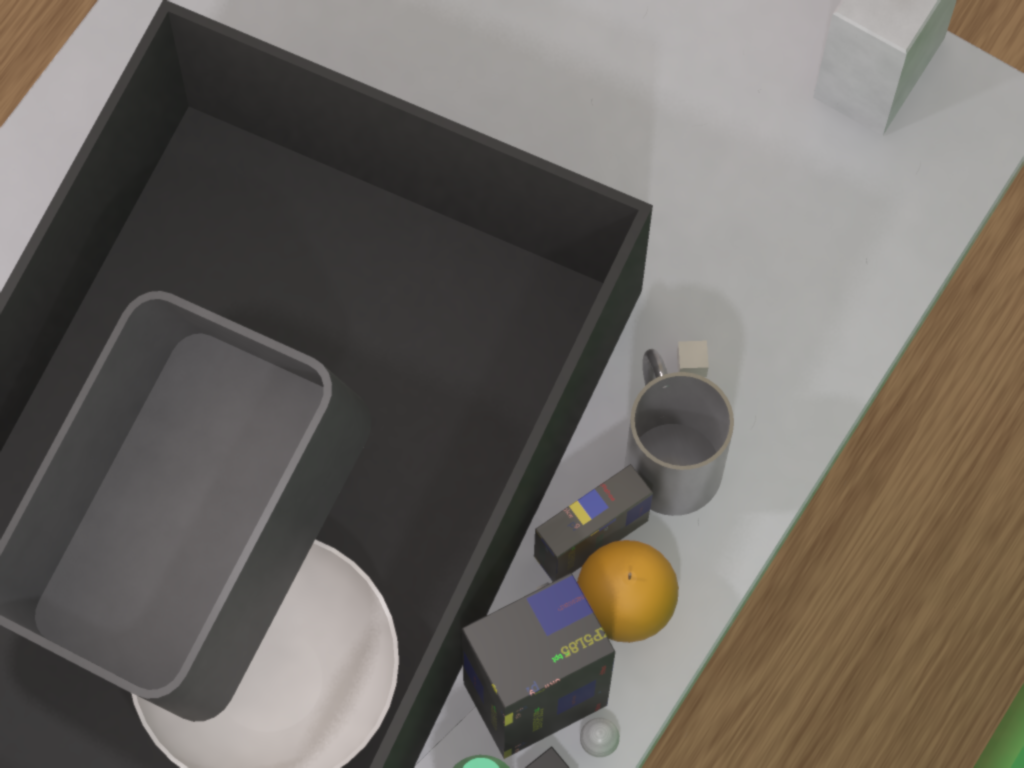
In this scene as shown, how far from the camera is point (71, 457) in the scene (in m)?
2.210

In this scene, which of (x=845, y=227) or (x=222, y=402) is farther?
(x=845, y=227)

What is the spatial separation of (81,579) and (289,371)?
216 mm

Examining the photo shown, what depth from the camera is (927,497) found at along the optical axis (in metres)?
3.085

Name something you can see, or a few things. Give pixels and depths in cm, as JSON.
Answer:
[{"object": "bin", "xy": [178, 504], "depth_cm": 223.8}, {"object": "ball", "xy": [599, 737], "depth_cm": 223.4}]

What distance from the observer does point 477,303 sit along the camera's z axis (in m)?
2.378

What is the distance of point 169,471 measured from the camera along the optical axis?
7.376ft

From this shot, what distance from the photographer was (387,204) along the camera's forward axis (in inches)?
94.71

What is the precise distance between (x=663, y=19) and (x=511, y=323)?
29.2 centimetres

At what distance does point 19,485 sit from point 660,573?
496 millimetres

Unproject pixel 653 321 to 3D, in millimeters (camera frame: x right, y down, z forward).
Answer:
(110, -49, 2377)

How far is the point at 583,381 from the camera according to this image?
226.5 centimetres

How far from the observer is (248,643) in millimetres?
2171

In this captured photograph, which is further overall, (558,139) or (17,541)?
(558,139)

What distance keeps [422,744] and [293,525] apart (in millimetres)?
205

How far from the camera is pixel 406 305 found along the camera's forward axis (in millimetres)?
2377

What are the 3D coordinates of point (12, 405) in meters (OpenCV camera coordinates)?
(-0.379, 0.016, 2.313)
